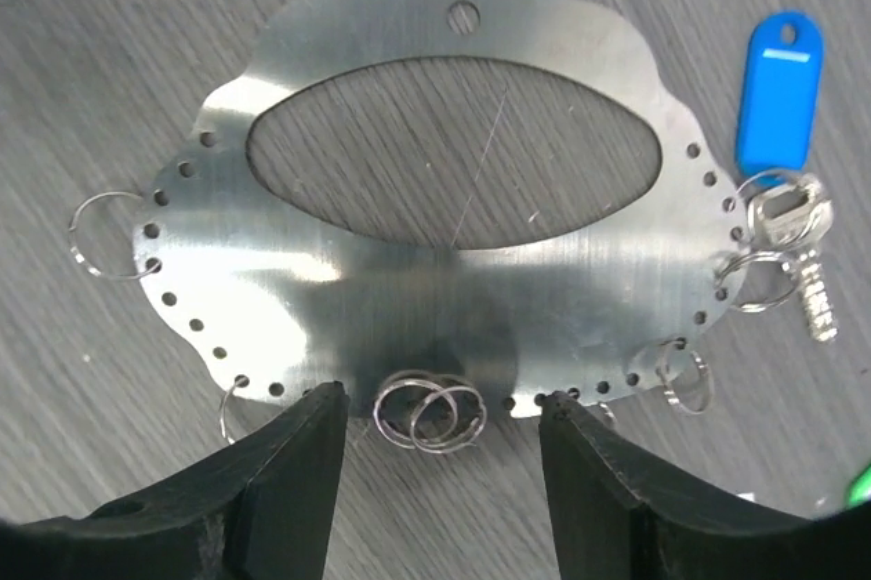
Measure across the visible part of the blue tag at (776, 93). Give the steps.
Real size ≈ 2.2 cm
Endpoints: (744, 89), (815, 99)
Apparent size = √((815 − 744)² + (99 − 89)²) = 72 px
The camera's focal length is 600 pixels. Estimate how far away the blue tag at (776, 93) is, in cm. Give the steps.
Depth = focal length × real size / apparent size = 600 × 2.2 / 72 = 18.3 cm
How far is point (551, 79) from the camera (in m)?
0.167
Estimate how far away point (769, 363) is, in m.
0.188
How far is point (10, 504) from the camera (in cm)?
16.7
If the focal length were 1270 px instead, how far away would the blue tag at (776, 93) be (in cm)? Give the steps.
Depth = focal length × real size / apparent size = 1270 × 2.2 / 72 = 38.8 cm
